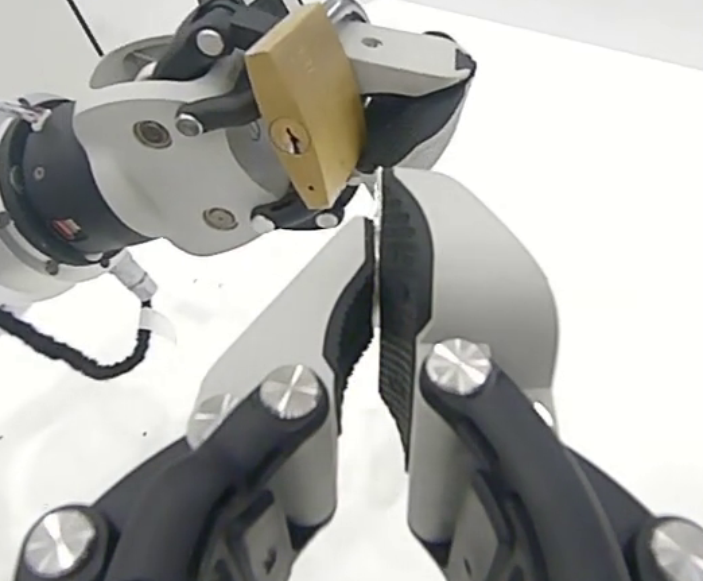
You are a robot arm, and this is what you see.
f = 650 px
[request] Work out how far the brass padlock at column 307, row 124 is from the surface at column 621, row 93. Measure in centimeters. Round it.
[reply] 35 cm.
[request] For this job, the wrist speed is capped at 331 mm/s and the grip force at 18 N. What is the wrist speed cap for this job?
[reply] 331 mm/s
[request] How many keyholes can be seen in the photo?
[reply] There is one keyhole.
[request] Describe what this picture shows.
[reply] Seen from a robot's wrist camera, a nearby gripper has its jaws close together in front of another robot arm that is holding a brass padlock over a white surface.
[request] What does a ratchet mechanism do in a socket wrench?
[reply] It lets the handle swing back freely while turning the fastener in only one direction.
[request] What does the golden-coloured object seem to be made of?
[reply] Brass or a similar metal
